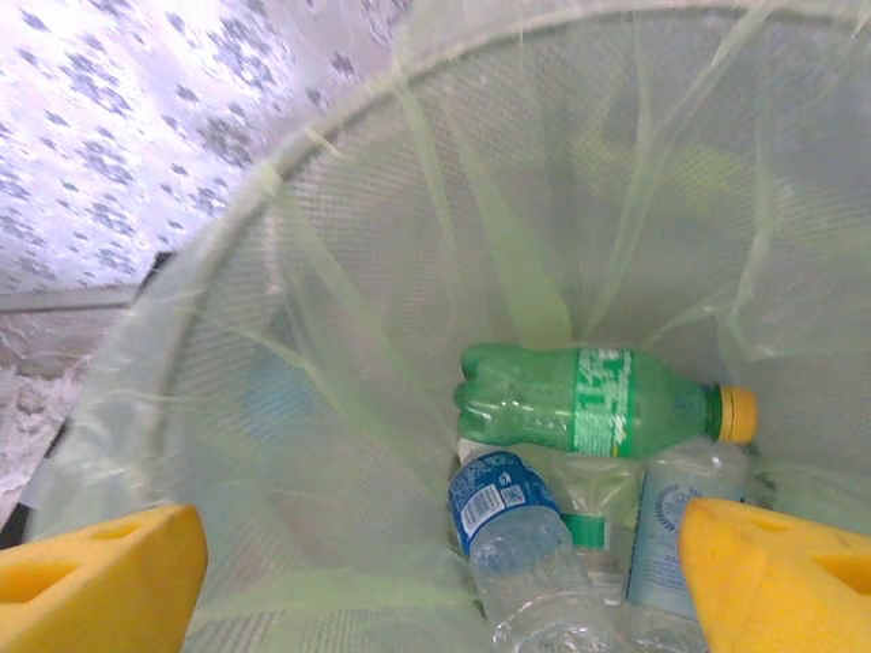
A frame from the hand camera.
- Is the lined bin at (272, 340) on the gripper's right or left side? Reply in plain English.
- From what I can see, left.
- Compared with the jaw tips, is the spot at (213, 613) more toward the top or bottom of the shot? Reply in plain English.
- The spot at (213, 613) is nearer the bottom of the shot than the jaw tips.
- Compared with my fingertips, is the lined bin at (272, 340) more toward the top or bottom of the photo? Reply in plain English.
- The lined bin at (272, 340) is closer to the top edge than the fingertips.
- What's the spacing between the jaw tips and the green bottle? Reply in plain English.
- Close to 202 mm.
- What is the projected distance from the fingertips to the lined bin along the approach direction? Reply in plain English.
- About 98 mm.
